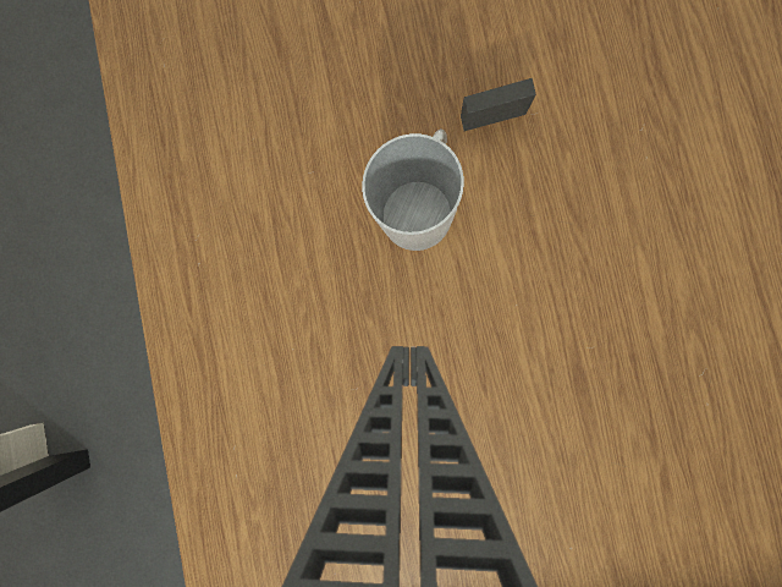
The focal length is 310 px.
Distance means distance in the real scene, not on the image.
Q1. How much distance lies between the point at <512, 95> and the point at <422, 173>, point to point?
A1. About 12.8cm

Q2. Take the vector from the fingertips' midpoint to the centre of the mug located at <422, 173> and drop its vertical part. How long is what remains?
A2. About 12.9cm

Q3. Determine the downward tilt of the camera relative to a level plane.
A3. About 83 degrees

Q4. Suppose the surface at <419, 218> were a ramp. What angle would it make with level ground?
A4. About 0 degrees

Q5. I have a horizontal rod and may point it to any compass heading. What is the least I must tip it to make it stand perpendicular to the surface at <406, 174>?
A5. About 2 degrees

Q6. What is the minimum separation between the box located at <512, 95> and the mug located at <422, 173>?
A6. About 4.8cm

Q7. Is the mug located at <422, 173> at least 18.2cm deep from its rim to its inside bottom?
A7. No

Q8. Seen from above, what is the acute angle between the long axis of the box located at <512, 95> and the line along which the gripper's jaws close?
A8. About 12 degrees

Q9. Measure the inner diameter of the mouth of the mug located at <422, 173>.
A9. About 9.0cm

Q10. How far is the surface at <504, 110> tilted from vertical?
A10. About 0 degrees

